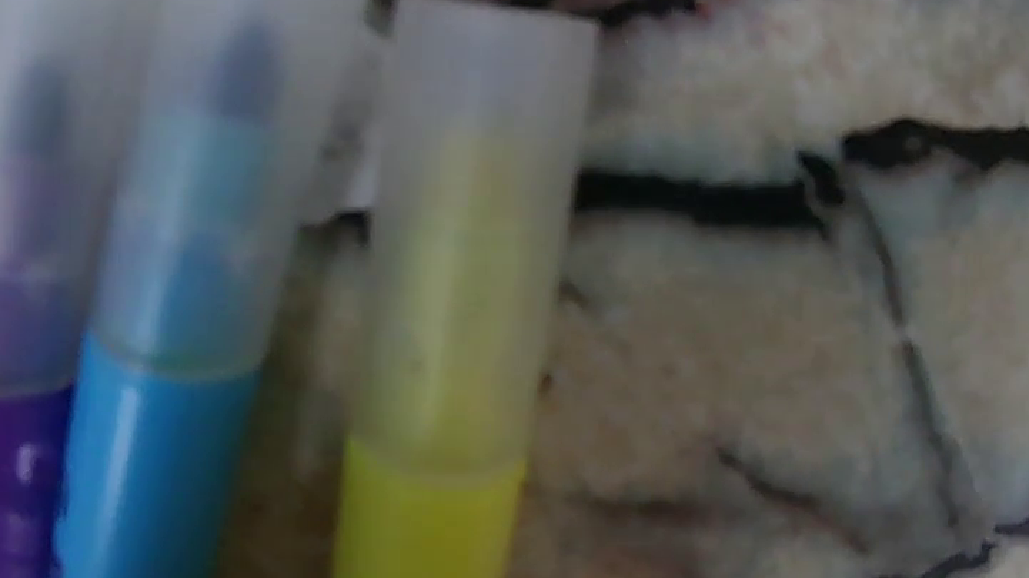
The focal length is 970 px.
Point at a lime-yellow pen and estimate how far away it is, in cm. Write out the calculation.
Pixel: (418, 560)
Endpoints: (344, 440), (525, 469)
Span in the image = sqrt((525 - 344)^2 + (469 - 440)^2) = 183 px
Physical span ≈ 1.5 cm
Depth = focal length * physical span / span in the image = 970 * 1.5 / 183 = 8.0 cm
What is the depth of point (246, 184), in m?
0.071
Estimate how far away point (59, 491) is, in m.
0.074
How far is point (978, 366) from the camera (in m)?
0.084
